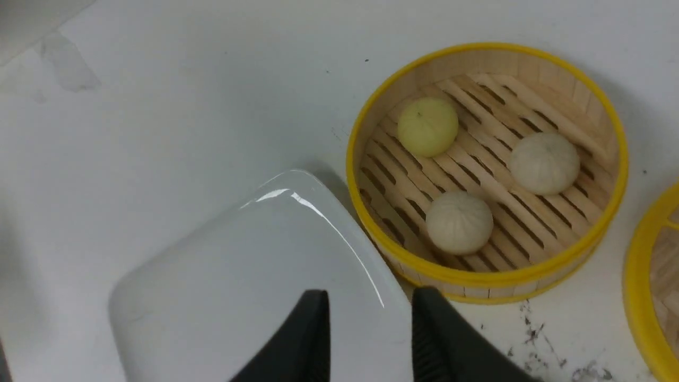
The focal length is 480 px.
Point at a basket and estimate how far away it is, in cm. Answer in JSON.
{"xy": [517, 92], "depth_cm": 45.7}
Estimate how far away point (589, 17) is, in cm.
53.3
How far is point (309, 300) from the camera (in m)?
0.108
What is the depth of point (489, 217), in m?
0.391
